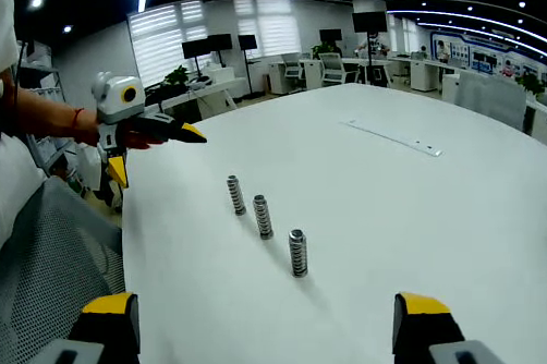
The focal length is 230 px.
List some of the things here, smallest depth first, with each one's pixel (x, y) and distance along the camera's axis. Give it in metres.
- metal spring: [296, 238], 0.198 m
- metal spring: [260, 208], 0.258 m
- metal spring: [233, 185], 0.304 m
- white desk: [223, 87], 2.147 m
- black monitor: [366, 22], 2.601 m
- green potted plant: [178, 79], 2.736 m
- office chair: [335, 71], 3.259 m
- white window blind: [158, 34], 3.420 m
- green potted plant: [324, 47], 3.492 m
- black monitor: [198, 47], 3.729 m
- black monitor: [222, 41], 3.900 m
- office chair: [294, 70], 4.055 m
- black monitor: [245, 41], 4.191 m
- black monitor: [326, 35], 4.861 m

